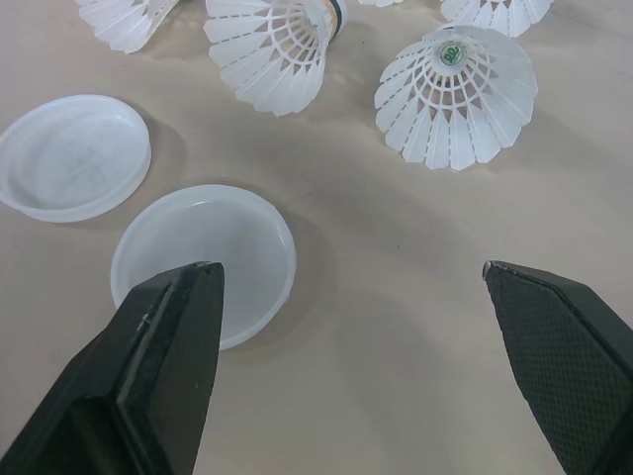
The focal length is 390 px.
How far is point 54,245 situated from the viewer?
0.15 metres

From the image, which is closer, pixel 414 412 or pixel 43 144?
pixel 414 412

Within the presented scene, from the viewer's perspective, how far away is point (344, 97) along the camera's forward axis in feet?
0.60

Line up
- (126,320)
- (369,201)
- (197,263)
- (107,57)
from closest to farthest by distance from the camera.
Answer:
(126,320) < (197,263) < (369,201) < (107,57)

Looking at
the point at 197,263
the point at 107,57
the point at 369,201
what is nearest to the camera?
the point at 197,263

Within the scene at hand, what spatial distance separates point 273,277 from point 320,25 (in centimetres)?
13.2

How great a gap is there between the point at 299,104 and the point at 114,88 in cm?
9.1

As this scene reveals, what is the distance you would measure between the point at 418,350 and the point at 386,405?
19mm

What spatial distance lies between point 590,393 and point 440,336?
0.198ft

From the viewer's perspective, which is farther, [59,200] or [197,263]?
[59,200]

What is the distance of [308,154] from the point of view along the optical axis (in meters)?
0.17

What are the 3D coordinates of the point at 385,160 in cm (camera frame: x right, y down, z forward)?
(2.8, -3.4, 16.7)

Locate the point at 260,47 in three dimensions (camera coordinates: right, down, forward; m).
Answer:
(-0.030, -0.099, 0.198)

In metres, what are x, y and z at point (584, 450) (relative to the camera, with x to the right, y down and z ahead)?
(0.044, 0.035, 0.064)

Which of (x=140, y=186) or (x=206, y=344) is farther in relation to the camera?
(x=140, y=186)

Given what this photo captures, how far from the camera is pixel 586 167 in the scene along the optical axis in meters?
0.16

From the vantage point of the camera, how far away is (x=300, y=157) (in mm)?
166

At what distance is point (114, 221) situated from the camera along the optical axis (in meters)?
0.15

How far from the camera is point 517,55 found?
0.15 m

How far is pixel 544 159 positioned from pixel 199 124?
15.2 centimetres

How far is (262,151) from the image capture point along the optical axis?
168 millimetres

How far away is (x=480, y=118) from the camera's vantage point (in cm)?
15.8

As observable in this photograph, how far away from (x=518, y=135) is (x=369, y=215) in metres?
0.08
